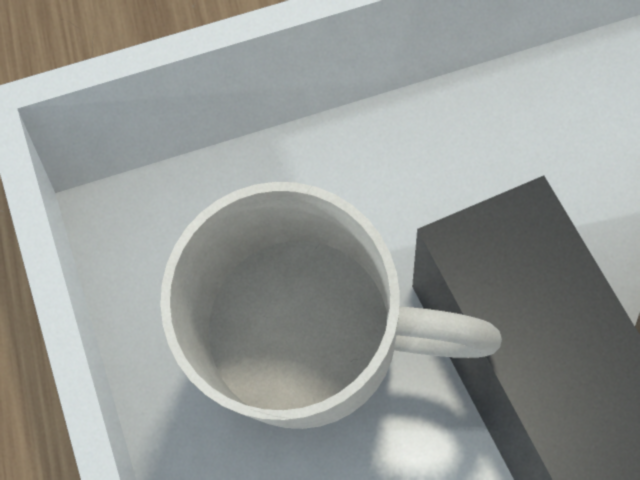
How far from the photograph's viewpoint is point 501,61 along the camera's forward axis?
0.608 meters

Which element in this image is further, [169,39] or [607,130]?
[607,130]

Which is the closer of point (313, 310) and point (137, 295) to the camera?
point (313, 310)

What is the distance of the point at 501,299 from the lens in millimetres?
497

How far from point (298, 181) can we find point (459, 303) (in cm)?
11.8

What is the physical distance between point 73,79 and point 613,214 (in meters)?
0.235

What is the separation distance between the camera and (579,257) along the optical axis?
0.504m

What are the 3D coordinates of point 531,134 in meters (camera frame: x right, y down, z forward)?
(0.094, -0.047, 0.591)

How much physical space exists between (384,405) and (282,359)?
0.162 feet

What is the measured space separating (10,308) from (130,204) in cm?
6.8

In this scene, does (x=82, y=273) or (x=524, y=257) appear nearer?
(x=524, y=257)

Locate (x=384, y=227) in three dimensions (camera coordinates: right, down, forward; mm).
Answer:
(28, -5, 574)

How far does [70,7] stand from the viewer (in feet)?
2.072

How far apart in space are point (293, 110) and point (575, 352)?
177mm

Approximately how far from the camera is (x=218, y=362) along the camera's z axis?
521mm

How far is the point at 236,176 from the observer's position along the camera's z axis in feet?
1.924

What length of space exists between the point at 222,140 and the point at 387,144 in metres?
0.074

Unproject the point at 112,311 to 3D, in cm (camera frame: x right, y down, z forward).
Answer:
(-8.7, 3.0, 56.0)

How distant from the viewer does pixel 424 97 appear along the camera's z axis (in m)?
0.601

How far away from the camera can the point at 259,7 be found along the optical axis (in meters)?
0.628

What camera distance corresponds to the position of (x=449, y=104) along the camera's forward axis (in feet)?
1.966
